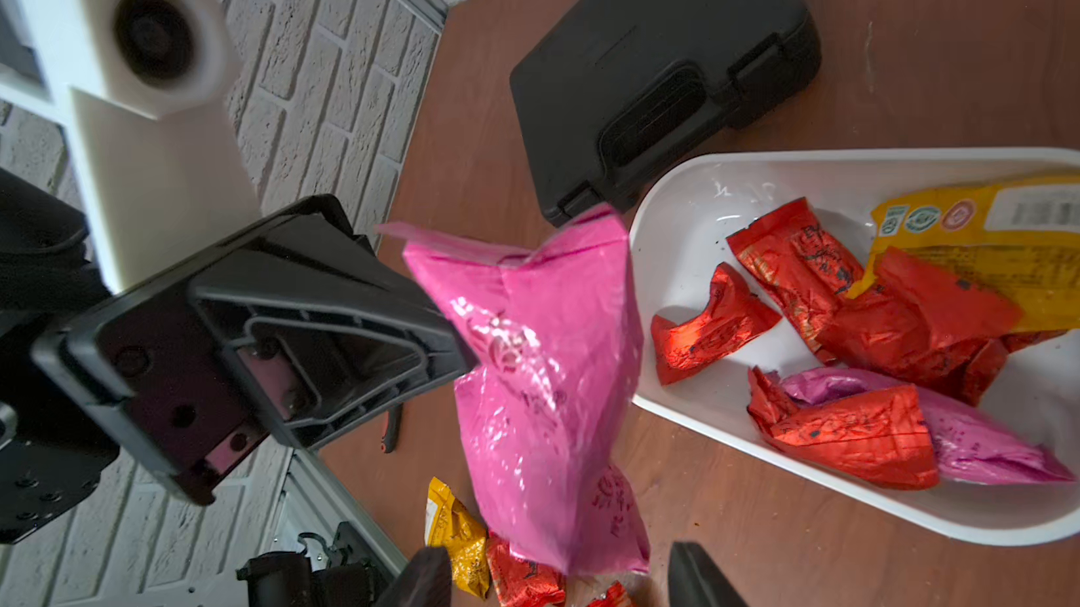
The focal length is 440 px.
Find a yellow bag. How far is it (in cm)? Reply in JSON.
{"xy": [1044, 239], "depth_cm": 17.7}
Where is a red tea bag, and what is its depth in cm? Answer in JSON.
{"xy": [734, 319], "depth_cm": 29.5}
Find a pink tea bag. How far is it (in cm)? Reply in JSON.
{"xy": [541, 310], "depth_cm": 9.6}
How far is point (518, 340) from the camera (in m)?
0.097
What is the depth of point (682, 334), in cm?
30.9
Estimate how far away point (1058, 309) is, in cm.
17.2
